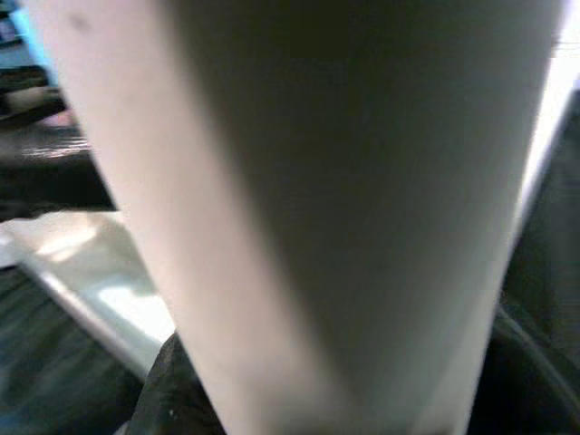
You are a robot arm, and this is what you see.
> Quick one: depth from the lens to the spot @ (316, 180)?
4.2 centimetres
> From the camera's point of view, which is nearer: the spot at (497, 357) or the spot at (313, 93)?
the spot at (313, 93)
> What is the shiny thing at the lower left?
It is a smooth, silvery surface with bright reflections, but exactly what it is isn't clear.
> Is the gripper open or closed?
Can't tell from this view
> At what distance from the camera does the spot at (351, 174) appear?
4.2 centimetres
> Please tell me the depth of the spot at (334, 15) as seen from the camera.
3.5 centimetres
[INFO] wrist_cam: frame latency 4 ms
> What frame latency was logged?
4 ms
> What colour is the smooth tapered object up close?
White, grey in shadow
